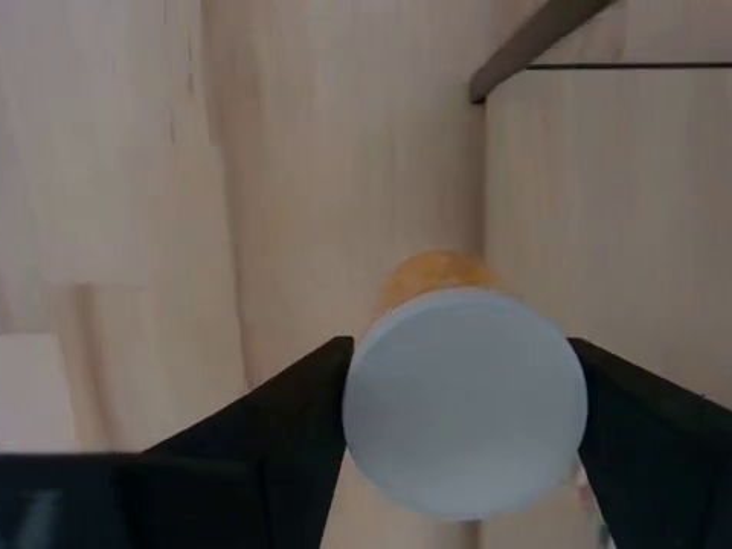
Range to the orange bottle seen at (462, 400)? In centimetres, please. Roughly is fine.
9 centimetres
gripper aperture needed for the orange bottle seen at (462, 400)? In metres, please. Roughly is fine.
0.04 metres
